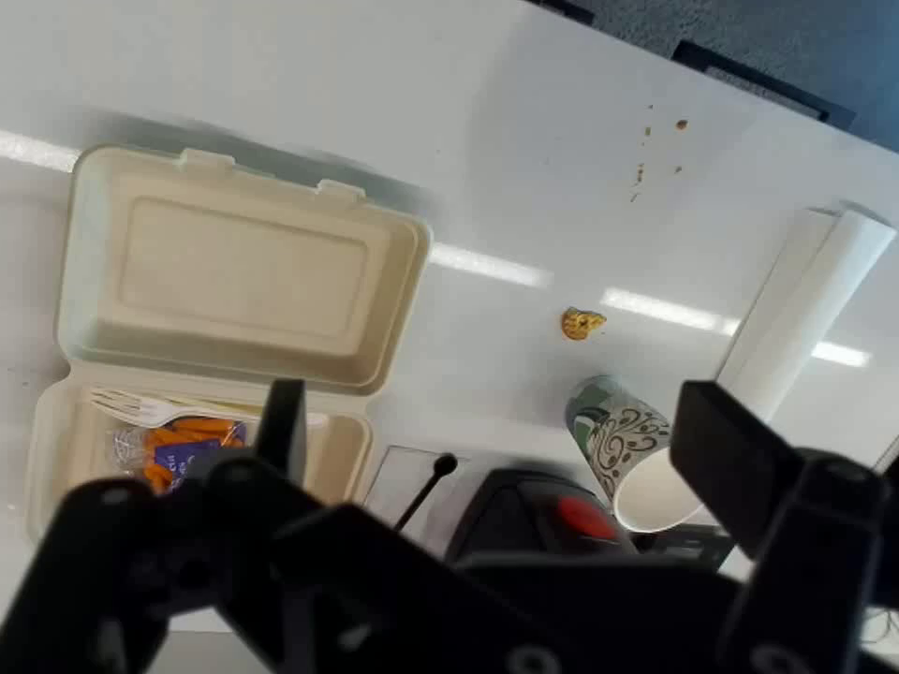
How long do you think the lid is?
A: 15.8 centimetres B: 22.7 centimetres

B

